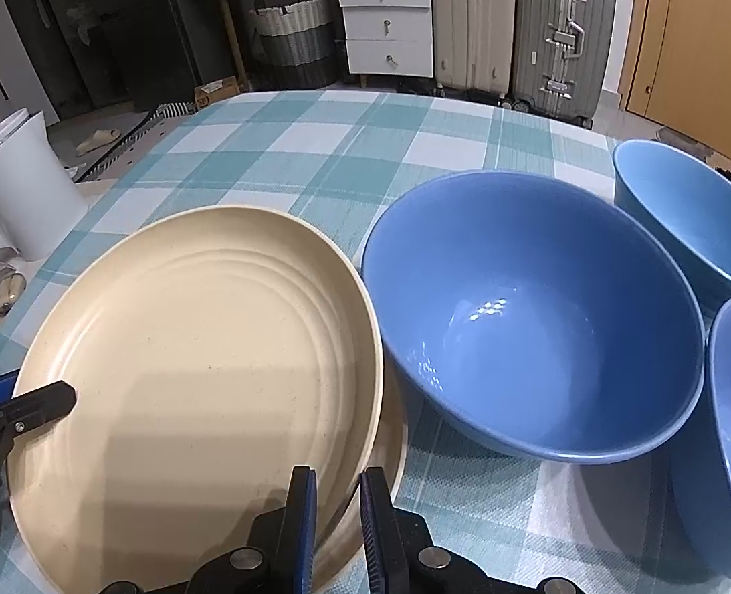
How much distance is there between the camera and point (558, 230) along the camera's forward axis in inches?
9.58

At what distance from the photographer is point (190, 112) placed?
1871 mm

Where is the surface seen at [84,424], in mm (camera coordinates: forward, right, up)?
(160, -139, -57)

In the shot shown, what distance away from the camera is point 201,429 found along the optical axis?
155mm

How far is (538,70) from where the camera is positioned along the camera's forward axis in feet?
4.70

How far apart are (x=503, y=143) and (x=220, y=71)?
206.2 centimetres

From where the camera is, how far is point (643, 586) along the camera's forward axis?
0.504 feet

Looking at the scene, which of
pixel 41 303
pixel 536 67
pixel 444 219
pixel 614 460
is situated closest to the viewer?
pixel 614 460

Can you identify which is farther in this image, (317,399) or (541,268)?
(541,268)

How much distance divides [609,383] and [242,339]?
0.697ft

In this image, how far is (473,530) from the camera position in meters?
0.19

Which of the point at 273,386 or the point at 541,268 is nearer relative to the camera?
the point at 273,386

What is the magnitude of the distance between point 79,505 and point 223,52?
2.38m

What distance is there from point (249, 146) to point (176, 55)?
1.89 m

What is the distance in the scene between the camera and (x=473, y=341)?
0.820ft

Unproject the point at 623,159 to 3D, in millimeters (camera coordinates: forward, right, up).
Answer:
(271, 206, 121)

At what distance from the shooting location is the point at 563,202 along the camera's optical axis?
0.24 m

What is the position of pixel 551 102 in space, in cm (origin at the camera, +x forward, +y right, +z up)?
(150.7, 80.1, 87.9)

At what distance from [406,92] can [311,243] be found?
6.073 ft

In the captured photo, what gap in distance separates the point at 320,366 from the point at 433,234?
11.2 cm

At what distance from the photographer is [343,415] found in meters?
0.15

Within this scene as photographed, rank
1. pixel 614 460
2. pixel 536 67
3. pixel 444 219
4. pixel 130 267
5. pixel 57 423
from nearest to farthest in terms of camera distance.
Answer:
pixel 614 460 → pixel 57 423 → pixel 130 267 → pixel 444 219 → pixel 536 67

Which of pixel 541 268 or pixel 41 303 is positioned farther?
pixel 41 303
